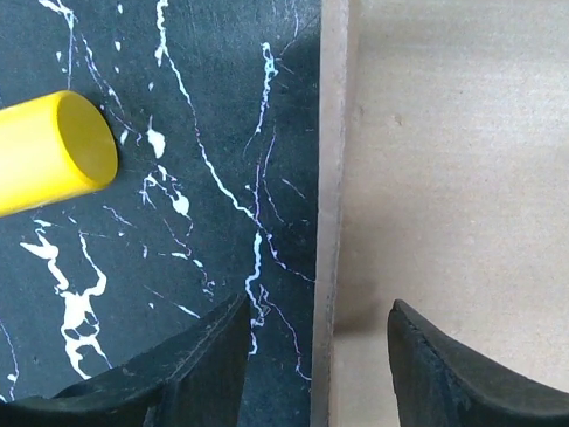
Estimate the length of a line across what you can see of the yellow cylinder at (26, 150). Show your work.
Actual size: about 2.8 cm
Edges: (14, 106), (41, 205)
Size in pixels = sqrt((41 - 14)^2 + (205 - 106)^2) = 103 px
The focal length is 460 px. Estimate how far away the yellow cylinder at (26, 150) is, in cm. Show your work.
Depth = focal length * actual size / size in pixels = 460 * 2.8 / 103 = 12.5 cm
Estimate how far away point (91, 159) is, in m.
0.135
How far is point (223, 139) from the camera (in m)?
0.150
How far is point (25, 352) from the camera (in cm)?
18.6
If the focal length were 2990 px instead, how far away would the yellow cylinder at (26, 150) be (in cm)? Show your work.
Depth = focal length * actual size / size in pixels = 2990 * 2.8 / 103 = 81.3 cm
